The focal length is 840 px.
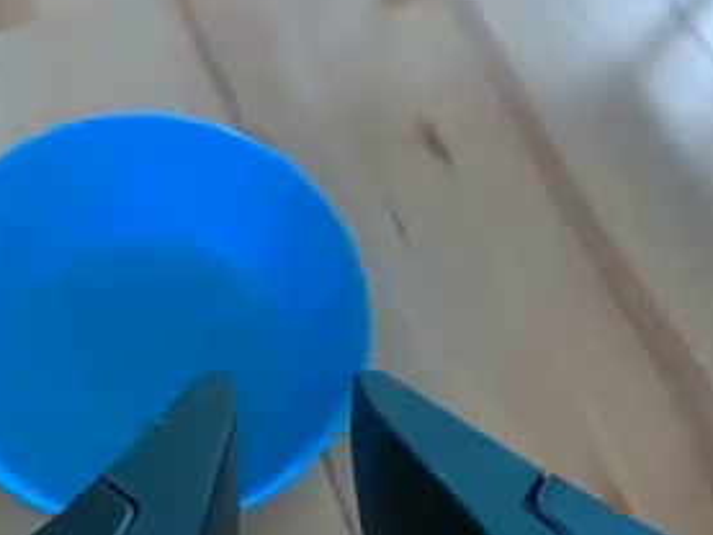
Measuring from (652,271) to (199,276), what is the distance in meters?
0.165

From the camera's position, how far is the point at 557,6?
37.7cm

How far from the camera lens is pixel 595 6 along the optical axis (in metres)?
0.383

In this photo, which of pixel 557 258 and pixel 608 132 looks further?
pixel 608 132

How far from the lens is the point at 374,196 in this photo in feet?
1.003

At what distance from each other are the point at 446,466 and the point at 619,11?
1.135 feet

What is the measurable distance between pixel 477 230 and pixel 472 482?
236 mm

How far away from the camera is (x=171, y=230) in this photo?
10.51 inches

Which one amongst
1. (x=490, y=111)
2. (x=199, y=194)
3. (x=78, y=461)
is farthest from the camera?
(x=490, y=111)

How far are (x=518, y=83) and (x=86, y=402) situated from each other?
21.3 centimetres

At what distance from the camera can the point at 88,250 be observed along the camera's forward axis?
26.1 centimetres

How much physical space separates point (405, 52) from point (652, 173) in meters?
0.106

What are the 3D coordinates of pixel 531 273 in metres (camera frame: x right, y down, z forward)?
(0.060, 0.002, 0.307)

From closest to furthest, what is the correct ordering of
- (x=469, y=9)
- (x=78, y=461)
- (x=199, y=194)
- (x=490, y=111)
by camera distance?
1. (x=78, y=461)
2. (x=199, y=194)
3. (x=490, y=111)
4. (x=469, y=9)

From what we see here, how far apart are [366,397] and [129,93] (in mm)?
231

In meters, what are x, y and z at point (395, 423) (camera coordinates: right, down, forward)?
(0.004, 0.017, 0.091)

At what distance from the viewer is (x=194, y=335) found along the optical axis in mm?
259

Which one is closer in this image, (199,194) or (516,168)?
(199,194)

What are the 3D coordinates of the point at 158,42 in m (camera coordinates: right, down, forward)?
(-0.076, -0.086, 0.314)

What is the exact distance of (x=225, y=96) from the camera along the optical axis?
1.017ft

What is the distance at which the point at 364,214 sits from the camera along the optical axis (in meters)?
0.301

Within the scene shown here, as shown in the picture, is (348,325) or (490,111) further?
(490,111)

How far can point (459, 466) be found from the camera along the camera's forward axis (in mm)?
81
